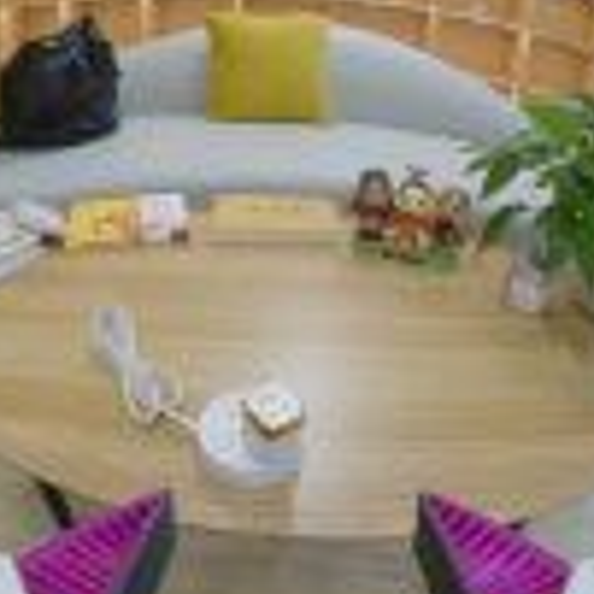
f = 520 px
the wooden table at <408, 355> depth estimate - 611 mm.
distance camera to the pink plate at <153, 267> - No pink plate in view.
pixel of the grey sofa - <238, 149>
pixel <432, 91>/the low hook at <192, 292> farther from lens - Not in frame.
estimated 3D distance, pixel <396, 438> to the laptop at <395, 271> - Not in frame.
